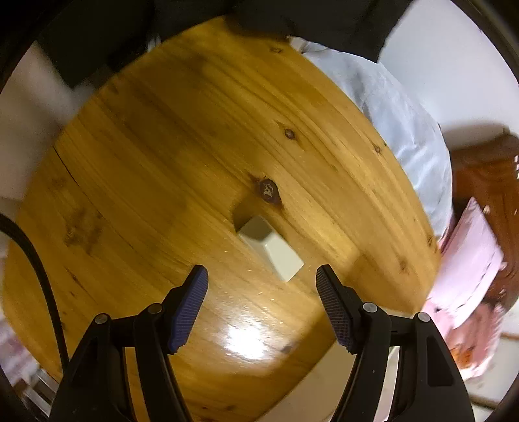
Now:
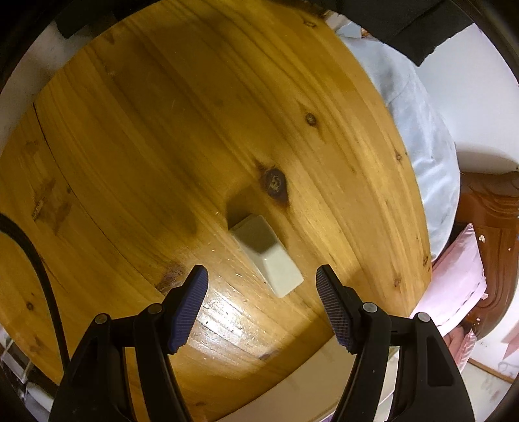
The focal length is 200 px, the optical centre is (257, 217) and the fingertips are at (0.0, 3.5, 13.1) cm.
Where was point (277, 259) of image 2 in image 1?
[281, 254]
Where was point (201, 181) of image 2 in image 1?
[208, 196]
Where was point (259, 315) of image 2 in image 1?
[274, 307]
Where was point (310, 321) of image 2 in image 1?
[323, 310]
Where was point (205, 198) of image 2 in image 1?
[214, 209]
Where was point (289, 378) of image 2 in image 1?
[314, 371]
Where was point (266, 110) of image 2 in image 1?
[251, 133]
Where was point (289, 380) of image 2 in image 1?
[314, 374]
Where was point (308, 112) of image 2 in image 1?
[287, 128]
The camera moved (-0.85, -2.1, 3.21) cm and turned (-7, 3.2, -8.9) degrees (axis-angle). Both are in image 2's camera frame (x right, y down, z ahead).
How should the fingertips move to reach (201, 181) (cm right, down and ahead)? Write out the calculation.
Match in image 1: (208, 196)
Lens distortion: small
Corrected for the turn = (208, 196) rotated by (7, -3.2, 8.9) degrees = (201, 162)
Disparity in y = 162 - 181 = -19 px
Pixels from centre = 162 - 217 = -55 px
Depth = (focal length × move down - pixels from centre × move ahead) / disparity = (200 × (-2.1) - (-55) × 3.21) / (-19) = (-420 - (-176.55)) / (-19) = -243.45 / (-19) = 12.8 cm
Right of the camera ≈ -3.8 cm
Down from the camera ≈ -2.4 cm
Offset = (right, down, depth) - fingertips = (-3.8, -2.4, 12.8) - (0.0, 3.5, 13.1) = (-3.8, -5.9, -0.3) cm
Between the fingers? no
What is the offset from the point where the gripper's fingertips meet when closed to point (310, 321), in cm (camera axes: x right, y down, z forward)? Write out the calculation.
Match in image 1: (323, 310)
Lens distortion: large, but it has little effect on this depth
Corrected for the turn = (323, 310) rotated by (7, -3.2, 8.9) degrees = (296, 288)
Disparity in y = 288 - 321 = -33 px
Pixels from centre = 288 - 217 = 71 px
Depth = (focal length × move down - pixels from centre × move ahead) / disparity = (200 × (-2.1) - 71 × 3.21) / (-33) = (-420 - 227.91) / (-33) = -647.91 / (-33) = 19.6 cm
Right of the camera ≈ 5.9 cm
Down from the camera ≈ 11.7 cm
Offset = (right, down, depth) - fingertips = (5.9, 11.7, 19.6) - (0.0, 3.5, 13.1) = (5.9, 8.2, 6.5) cm
Between the fingers? no
